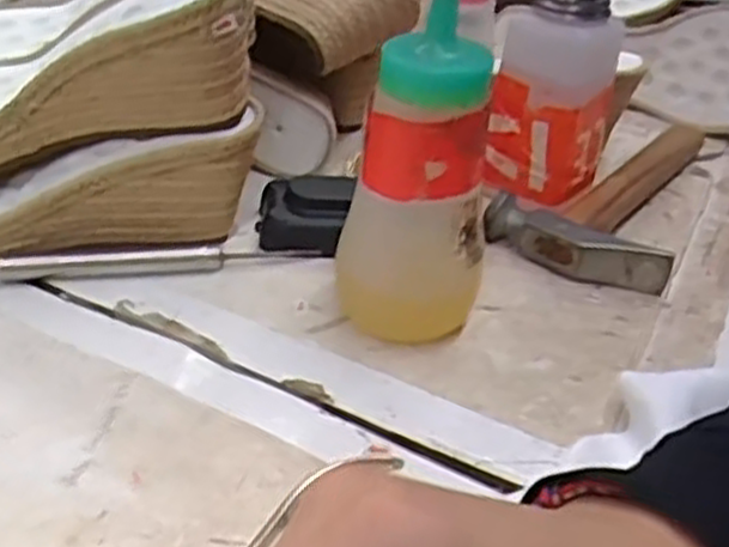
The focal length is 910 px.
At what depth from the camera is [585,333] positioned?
1.399 ft

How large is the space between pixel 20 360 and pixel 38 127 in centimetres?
10.9

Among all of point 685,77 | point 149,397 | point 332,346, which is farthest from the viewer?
point 685,77

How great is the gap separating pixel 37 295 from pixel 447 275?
0.602ft

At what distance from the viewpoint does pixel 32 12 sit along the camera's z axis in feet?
1.69

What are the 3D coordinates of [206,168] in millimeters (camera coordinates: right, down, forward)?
(-73, -49, 418)

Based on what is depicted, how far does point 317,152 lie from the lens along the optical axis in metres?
0.51

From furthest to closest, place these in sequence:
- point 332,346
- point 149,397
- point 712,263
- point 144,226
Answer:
point 712,263 > point 144,226 > point 332,346 > point 149,397

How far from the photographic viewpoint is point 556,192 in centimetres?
50.5

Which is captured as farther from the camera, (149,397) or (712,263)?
(712,263)

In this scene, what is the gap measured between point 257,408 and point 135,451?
5.1 cm

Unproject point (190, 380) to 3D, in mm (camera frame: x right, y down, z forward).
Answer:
(-71, 43, 368)

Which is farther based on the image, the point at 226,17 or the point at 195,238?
the point at 195,238

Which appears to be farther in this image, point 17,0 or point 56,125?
point 17,0

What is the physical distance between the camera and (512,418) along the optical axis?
0.37m

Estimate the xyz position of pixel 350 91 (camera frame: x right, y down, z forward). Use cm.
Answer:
(-0.9, -10.9, 54.6)

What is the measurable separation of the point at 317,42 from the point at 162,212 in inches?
5.09

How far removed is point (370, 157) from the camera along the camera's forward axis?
37.0 centimetres

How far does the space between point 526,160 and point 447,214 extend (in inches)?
5.56

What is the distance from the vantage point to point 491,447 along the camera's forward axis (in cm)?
35.8

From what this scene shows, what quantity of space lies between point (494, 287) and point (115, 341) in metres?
0.18

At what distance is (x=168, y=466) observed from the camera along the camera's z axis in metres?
0.33

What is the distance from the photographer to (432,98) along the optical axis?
0.35m
